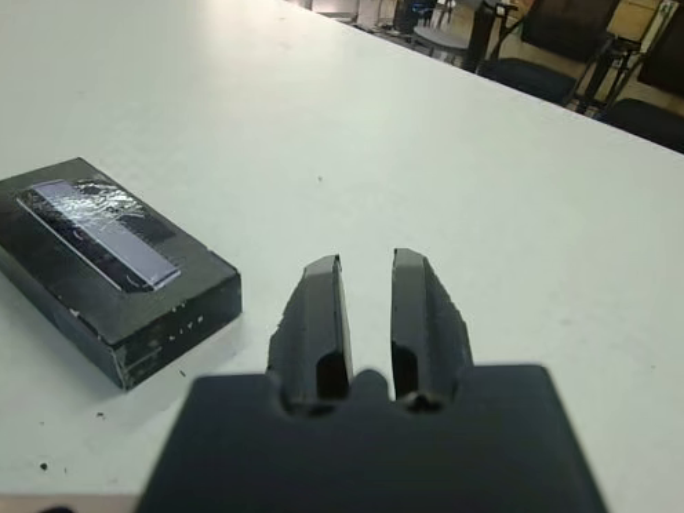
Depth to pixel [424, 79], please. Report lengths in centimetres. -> It's about 50.9 cm away.
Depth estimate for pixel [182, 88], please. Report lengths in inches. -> Pixel [182, 88] sits about 14.7 in away.
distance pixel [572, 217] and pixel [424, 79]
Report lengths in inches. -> approx 11.6 in
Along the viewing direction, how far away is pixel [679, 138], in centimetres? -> The depth is 154.7 cm.
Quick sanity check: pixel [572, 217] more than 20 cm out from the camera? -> Yes.
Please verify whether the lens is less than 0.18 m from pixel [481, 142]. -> No.
